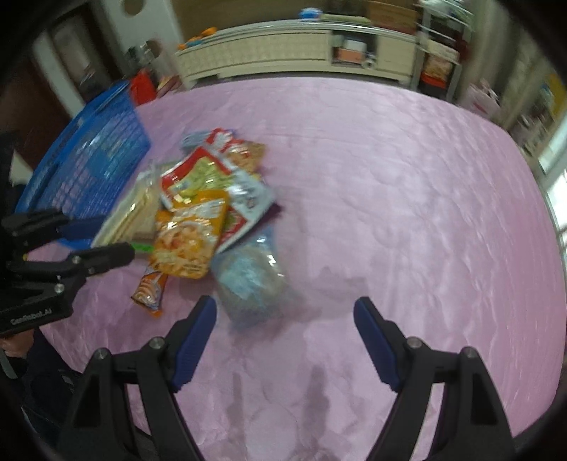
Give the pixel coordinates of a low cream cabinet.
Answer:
(284, 50)

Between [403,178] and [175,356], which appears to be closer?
[175,356]

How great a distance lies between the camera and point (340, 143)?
0.760 feet

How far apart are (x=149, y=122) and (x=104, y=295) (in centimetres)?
34.6

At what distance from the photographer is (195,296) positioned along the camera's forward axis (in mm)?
171

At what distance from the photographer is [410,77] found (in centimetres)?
96.3

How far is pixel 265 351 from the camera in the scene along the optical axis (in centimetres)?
14.7

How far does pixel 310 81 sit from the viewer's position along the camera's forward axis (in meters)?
0.313

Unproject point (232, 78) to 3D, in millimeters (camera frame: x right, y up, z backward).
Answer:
(-377, 1182, -1221)

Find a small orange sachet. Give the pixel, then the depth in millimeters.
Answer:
[149,291], 159 millimeters

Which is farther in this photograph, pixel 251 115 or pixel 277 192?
pixel 251 115

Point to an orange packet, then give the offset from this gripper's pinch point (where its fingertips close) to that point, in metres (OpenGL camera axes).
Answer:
[191, 241], offset (-0.079, 0.036, -0.042)

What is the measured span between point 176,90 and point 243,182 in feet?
6.223

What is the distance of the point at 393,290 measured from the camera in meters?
0.156

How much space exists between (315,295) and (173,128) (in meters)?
0.341

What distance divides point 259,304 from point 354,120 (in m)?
0.258

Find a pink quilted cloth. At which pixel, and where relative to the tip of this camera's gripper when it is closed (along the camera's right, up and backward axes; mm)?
(408, 199), offset (123, 79, -61)

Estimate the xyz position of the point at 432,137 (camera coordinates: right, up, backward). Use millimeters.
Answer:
(211, 148, -228)

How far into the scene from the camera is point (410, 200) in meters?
0.189

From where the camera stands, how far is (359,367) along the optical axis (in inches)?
5.28
